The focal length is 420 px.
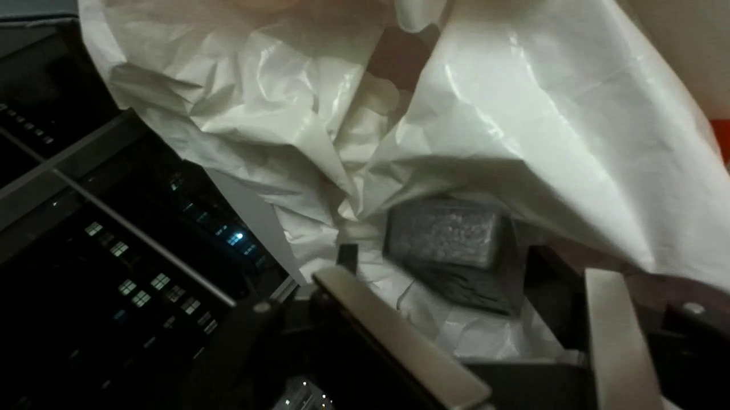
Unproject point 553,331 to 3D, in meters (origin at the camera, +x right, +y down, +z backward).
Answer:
(0.064, 0.043, -0.144)

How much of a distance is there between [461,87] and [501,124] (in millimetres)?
19

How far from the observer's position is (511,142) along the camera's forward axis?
140 mm

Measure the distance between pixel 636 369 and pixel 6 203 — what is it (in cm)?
262.8

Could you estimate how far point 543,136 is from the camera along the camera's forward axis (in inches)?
5.45

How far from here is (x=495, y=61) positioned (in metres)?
0.143

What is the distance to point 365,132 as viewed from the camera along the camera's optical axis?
205 millimetres

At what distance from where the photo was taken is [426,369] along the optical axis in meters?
0.080

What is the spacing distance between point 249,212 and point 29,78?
246.0 centimetres

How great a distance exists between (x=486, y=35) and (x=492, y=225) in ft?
0.229

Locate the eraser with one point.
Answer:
(450, 245)

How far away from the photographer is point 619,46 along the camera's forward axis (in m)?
0.122

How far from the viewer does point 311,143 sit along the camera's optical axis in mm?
177

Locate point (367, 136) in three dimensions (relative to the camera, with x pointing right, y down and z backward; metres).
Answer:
(0.000, -0.035, -0.206)

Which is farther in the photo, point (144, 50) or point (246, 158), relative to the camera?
point (246, 158)

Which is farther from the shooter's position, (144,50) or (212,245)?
(212,245)

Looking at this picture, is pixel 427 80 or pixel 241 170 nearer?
pixel 427 80

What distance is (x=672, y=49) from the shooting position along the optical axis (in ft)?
0.421
